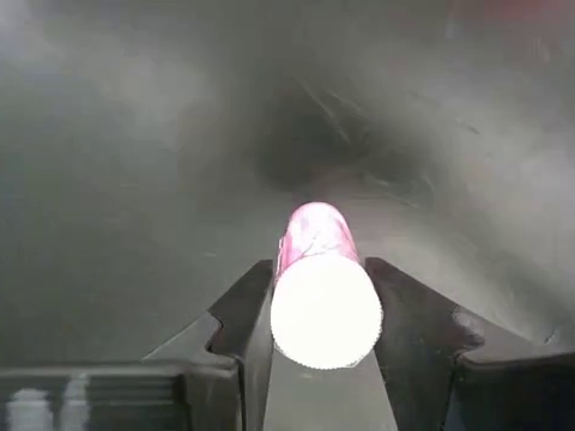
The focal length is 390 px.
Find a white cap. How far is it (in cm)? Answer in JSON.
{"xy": [325, 304], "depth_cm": 8.2}
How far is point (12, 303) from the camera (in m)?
0.219
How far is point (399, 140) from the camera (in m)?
0.172
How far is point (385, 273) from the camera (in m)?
0.092
